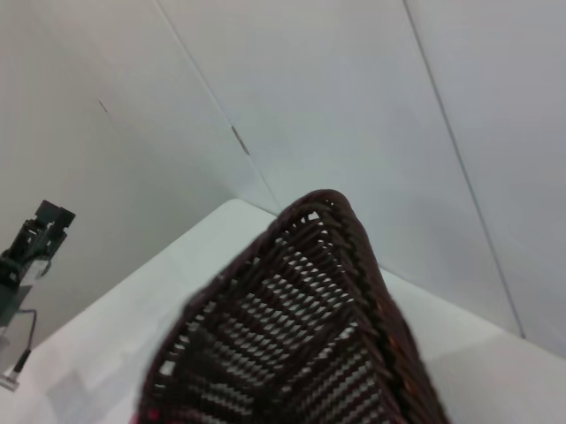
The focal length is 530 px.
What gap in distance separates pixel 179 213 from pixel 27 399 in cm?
62.2

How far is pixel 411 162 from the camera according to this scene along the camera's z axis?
16.62 inches

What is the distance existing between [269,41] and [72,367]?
1.894ft

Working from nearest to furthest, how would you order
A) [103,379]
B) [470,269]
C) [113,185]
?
[470,269]
[103,379]
[113,185]

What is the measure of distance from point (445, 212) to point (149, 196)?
0.953m

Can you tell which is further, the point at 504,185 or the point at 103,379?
the point at 103,379

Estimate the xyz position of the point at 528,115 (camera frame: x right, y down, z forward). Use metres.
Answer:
(0.130, -0.053, 0.294)

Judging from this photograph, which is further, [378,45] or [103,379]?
[103,379]

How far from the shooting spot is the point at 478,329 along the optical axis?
0.517 m

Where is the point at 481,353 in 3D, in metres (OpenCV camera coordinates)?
(0.176, 0.129, 0.494)

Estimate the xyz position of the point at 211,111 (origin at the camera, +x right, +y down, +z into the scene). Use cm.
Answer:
(-10.6, -14.0, 73.6)

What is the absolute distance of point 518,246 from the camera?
1.263 feet

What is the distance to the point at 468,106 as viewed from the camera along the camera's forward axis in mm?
326

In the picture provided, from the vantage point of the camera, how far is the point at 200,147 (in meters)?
0.901

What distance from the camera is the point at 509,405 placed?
0.442 meters

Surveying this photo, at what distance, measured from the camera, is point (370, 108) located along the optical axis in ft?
1.363

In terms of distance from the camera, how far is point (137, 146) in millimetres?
1217

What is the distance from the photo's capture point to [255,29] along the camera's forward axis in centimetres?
48.0

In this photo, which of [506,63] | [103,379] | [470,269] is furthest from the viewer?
[103,379]

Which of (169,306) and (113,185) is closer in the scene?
(169,306)

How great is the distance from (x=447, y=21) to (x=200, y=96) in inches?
19.10

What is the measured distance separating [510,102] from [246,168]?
0.524 m

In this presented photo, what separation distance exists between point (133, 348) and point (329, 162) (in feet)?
1.345
